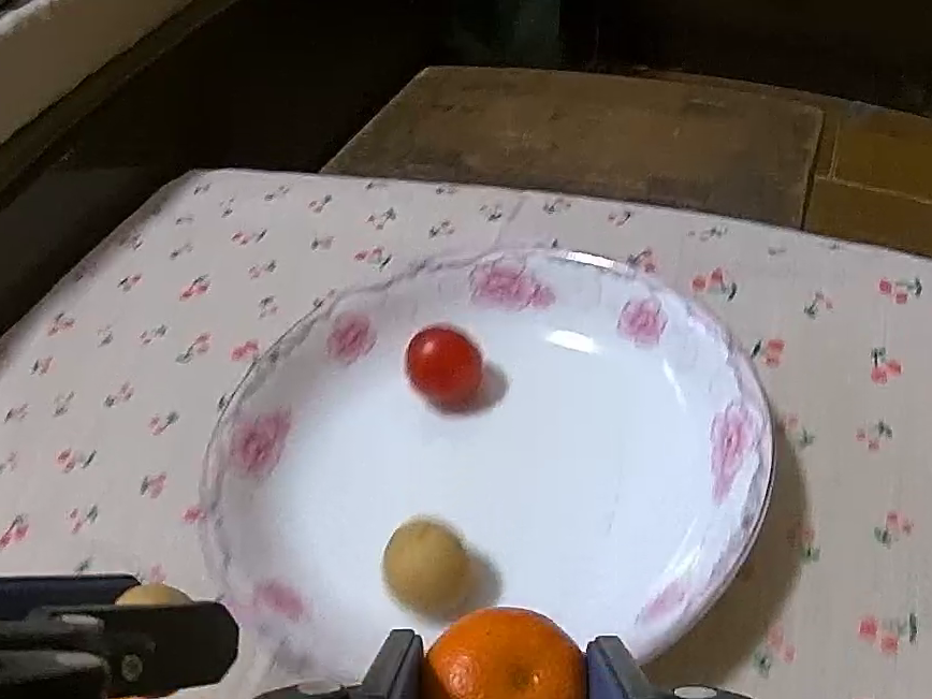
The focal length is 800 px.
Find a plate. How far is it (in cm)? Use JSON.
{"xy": [741, 431], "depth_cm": 24.7}
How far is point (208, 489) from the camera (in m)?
0.256
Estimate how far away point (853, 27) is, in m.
0.803
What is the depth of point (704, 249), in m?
0.335
